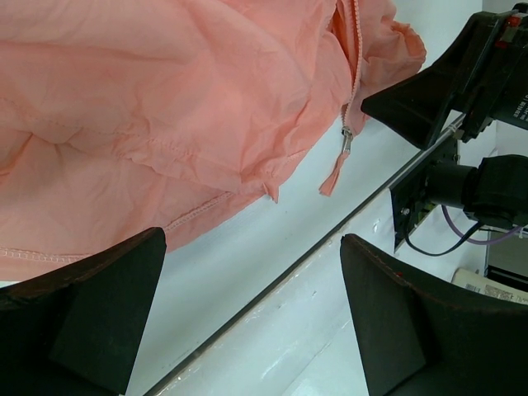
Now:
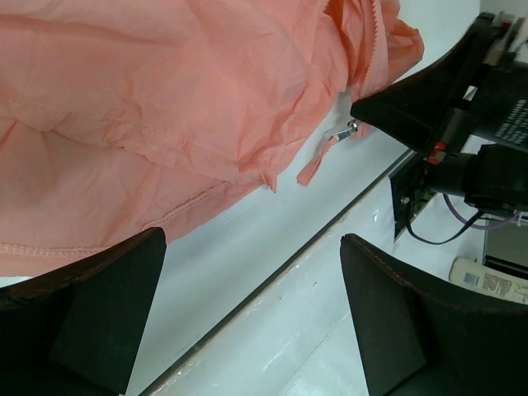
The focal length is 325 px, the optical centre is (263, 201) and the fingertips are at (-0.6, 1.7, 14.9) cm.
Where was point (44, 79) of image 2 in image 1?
[60, 97]
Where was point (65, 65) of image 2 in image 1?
[79, 84]
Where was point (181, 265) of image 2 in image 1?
[184, 271]
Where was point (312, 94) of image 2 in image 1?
[314, 108]
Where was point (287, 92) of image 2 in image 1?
[289, 106]
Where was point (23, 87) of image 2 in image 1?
[40, 104]
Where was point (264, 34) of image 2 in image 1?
[268, 52]
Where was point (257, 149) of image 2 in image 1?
[260, 161]
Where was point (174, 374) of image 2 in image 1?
[174, 379]
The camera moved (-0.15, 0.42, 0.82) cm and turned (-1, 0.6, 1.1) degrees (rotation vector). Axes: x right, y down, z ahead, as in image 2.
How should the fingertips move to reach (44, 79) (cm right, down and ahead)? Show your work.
Match in image 1: (60, 97)
Lens distortion: small
Without the rotation = (60, 97) rotated by (1, -0.6, -1.1) degrees = (52, 94)
Disparity in y = 94 - 79 = 15 px
Pixels from centre = 94 - 201 = -107 px
Depth = (focal length * move down - pixels from centre * move ahead) / disparity = (325 * 0.42 - (-107) * 0.82) / 15 = (136.5 - (-87.74)) / 15 = 224.24 / 15 = 14.9 cm
Right of the camera: about -10.2 cm
Down from the camera: about -5.6 cm
Offset = (right, down, depth) - fingertips = (-10.2, -5.6, 14.9) - (-0.6, 1.7, 14.9) = (-9.6, -7.3, 0.0) cm
Is that point where the fingertips would close? no
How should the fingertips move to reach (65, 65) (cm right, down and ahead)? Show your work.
Match in image 1: (79, 84)
Lens distortion: small
Without the rotation = (79, 84) rotated by (1, -0.6, -1.1) degrees = (71, 80)
Disparity in y = 80 - 65 = 15 px
Pixels from centre = 80 - 201 = -121 px
Depth = (focal length * move down - pixels from centre * move ahead) / disparity = (325 * 0.42 - (-121) * 0.82) / 15 = (136.5 - (-99.22)) / 15 = 235.72 / 15 = 15.7 cm
Right of the camera = (x - centre x) * depth / focal length = (65 - 263) * 15.7 / 325 = -9.6 cm
Down from the camera = (y - centre y) * depth / focal length = (65 - 201) * 15.7 / 325 = -6.6 cm
Offset = (right, down, depth) - fingertips = (-9.6, -6.6, 15.7) - (-0.6, 1.7, 14.9) = (-9.0, -8.3, 0.8) cm
Is that point where the fingertips would close? no
